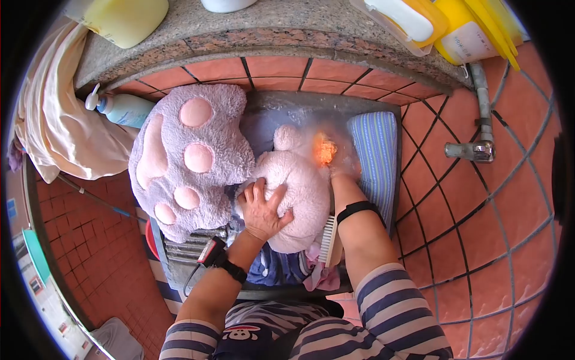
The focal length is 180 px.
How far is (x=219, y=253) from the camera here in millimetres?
326

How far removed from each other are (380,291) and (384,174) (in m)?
0.265

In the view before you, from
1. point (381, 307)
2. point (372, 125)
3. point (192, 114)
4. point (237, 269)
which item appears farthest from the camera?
point (372, 125)

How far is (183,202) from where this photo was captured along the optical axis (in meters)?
0.326

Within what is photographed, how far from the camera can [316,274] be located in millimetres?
461

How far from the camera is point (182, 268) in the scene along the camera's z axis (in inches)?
16.55

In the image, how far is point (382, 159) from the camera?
0.372 m

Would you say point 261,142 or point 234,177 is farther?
point 261,142

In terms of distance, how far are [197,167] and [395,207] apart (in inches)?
20.23

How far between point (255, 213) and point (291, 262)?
17.0 cm

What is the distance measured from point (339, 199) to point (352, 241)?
4.03 inches

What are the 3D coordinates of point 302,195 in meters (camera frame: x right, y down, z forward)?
(0.033, 0.033, 0.374)

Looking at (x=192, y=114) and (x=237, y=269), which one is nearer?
(x=192, y=114)

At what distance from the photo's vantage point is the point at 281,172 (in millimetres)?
380

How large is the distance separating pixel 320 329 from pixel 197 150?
355 mm

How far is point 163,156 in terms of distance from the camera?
283 millimetres

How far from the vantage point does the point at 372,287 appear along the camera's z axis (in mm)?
211

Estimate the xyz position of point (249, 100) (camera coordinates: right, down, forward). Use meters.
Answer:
(-0.082, -0.177, 0.383)

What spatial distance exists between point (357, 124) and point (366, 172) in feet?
0.377

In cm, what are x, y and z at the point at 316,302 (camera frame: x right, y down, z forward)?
(10.7, 42.5, 52.6)

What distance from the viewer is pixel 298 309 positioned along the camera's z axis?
370mm

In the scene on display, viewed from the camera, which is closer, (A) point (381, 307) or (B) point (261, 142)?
(A) point (381, 307)

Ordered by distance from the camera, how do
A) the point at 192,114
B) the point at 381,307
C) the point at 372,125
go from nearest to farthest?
the point at 381,307 → the point at 192,114 → the point at 372,125
